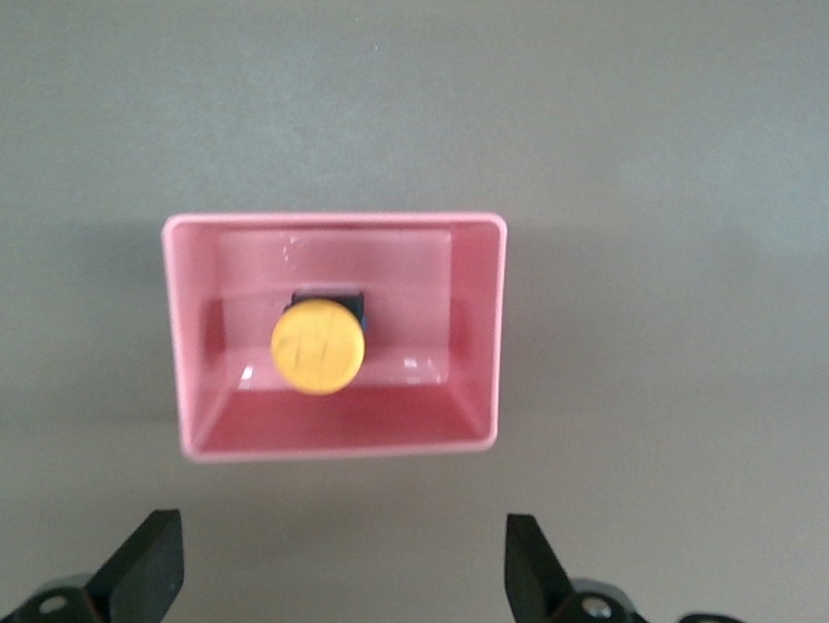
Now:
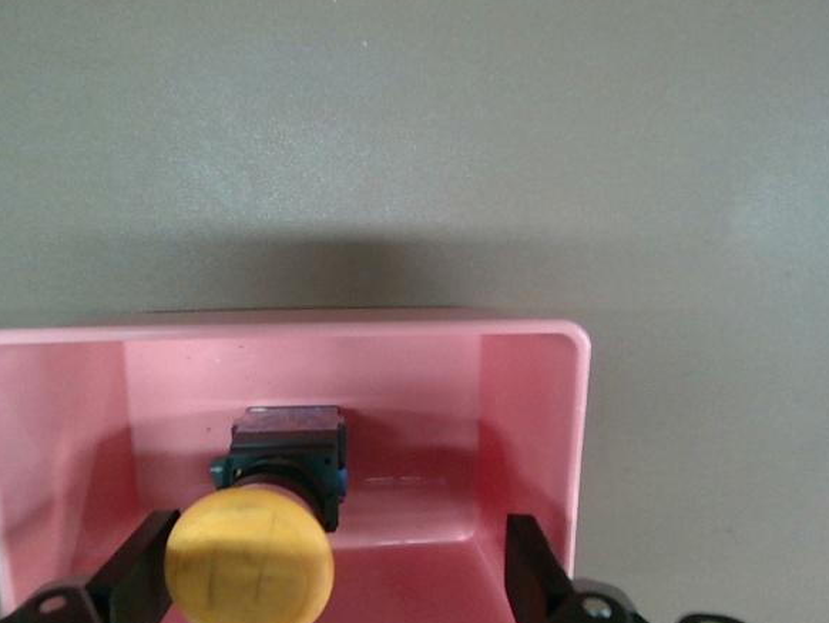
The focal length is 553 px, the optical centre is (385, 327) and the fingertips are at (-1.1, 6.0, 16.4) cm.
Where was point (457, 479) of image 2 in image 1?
[436, 341]
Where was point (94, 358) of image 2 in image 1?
[210, 247]
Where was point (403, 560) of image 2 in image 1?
[403, 391]
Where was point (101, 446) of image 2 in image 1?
[211, 306]
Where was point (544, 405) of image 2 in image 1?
[480, 272]
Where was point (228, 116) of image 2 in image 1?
[287, 95]
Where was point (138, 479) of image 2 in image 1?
[228, 336]
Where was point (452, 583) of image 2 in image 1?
[433, 402]
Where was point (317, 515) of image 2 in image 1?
[356, 318]
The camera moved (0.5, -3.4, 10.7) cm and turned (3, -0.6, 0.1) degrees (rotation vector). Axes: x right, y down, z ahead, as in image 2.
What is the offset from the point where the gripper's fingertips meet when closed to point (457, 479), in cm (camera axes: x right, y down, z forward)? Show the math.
Match in image 1: (436, 341)
Lens distortion: small
Without the rotation = (436, 341) rotated by (-3, 0.6, -0.1) degrees = (442, 370)
Shift in y = 370 - 479 = -109 px
Pixels from centre = 370 - 327 = 43 px
Depth = (focal length × move down - pixels from centre × move ahead) / shift = (553 × (-3.4) - 43 × 10.7) / (-109) = (-1880.2 - 460.1) / (-109) = -2340.3 / (-109) = 21.5 cm
Right of the camera = (x - centre x) × depth / focal length = (457 - 385) × 21.5 / 553 = 2.8 cm
Down from the camera = (y - centre y) × depth / focal length = (479 - 327) × 21.5 / 553 = 5.9 cm
From the fingertips = (right, down, depth) - fingertips = (2.8, 5.9, 21.5) - (-1.1, 6.0, 16.4) = (3.9, -0.1, 5.1) cm
Between the fingers? no
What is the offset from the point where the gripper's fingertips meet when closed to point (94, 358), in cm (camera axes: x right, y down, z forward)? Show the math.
Match in image 1: (210, 247)
Lens distortion: small
Without the rotation = (210, 247) rotated by (-3, 0.6, -0.1) degrees = (217, 277)
Shift in x = 217 - 94 = 123 px
Pixels from centre = 217 - 385 = -168 px
Depth = (focal length × move right - pixels from centre × move ahead) / shift = (553 × 0.5 - (-168) × 10.7) / 123 = (276.5 - (-1797.6)) / 123 = 2074.1 / 123 = 16.9 cm
Right of the camera = (x - centre x) × depth / focal length = (94 - 385) × 16.9 / 553 = -8.9 cm
Down from the camera = (y - centre y) × depth / focal length = (358 - 327) × 16.9 / 553 = 0.9 cm
From the fingertips = (right, down, depth) - fingertips = (-8.9, 0.9, 16.9) - (-1.1, 6.0, 16.4) = (-7.8, -5.1, 0.5) cm
Between the fingers? no
